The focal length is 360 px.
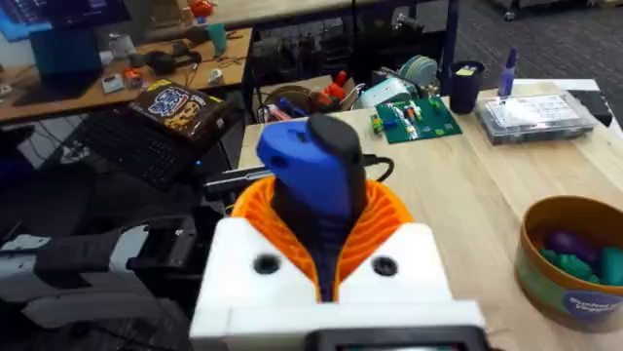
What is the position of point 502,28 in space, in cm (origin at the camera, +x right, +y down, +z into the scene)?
(171.8, -130.1, 326.6)

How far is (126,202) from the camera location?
2.18 m

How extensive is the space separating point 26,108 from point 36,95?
0.408 feet

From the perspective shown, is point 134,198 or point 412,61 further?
point 134,198

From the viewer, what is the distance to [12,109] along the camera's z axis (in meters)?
1.46

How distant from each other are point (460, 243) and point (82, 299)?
53.5 cm

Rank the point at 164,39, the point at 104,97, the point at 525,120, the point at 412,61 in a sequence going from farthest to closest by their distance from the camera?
the point at 164,39 > the point at 104,97 > the point at 412,61 > the point at 525,120

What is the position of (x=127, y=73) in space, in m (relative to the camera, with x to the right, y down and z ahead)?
(-0.814, -0.417, 1.533)

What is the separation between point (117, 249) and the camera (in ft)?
1.27

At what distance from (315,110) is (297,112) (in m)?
0.06

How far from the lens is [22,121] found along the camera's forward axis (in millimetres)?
1410

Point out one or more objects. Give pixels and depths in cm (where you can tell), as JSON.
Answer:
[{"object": "green circuit board", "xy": [417, 119], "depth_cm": 86.2}, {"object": "clear parts box", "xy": [535, 113]}, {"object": "bucket", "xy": [574, 262], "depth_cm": 44.9}]

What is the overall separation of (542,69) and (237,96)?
2.38 metres

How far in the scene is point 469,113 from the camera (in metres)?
0.85

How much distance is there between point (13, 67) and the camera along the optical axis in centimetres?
187.7

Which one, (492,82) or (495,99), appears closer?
(495,99)

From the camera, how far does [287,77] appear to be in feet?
8.53

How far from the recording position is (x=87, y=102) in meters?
1.41
